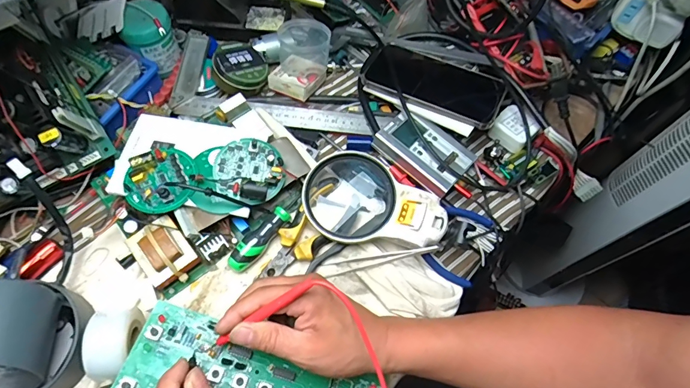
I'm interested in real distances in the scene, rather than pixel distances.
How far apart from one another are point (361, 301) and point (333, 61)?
0.317 m

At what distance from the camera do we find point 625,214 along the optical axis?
72.0 cm

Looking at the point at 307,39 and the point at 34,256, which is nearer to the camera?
the point at 34,256

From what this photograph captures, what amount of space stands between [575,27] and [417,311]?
41.9 cm

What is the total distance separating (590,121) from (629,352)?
335 mm

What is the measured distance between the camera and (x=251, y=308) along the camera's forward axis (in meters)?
0.338

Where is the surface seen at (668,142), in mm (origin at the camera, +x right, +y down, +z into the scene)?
(531, -85, 681)

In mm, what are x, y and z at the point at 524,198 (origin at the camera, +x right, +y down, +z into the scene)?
(215, 5, 496)

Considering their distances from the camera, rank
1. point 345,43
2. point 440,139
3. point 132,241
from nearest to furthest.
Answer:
1. point 132,241
2. point 440,139
3. point 345,43

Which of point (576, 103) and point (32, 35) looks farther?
point (576, 103)

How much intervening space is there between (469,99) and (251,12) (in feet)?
1.076

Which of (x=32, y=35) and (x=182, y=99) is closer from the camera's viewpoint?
(x=32, y=35)

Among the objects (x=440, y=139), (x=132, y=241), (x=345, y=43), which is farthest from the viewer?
(x=345, y=43)

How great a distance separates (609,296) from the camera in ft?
3.405

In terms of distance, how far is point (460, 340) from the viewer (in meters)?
0.350

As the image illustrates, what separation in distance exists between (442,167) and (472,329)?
180 millimetres

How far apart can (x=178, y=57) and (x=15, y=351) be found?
1.208 feet

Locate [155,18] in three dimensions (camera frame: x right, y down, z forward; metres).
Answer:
(-0.222, -0.206, 0.485)

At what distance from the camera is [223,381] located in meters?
0.348

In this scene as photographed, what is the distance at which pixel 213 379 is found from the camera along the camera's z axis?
13.59 inches

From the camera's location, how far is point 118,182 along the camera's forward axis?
41.2 centimetres

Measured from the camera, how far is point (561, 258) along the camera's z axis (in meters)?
0.881

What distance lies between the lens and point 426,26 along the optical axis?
543 millimetres
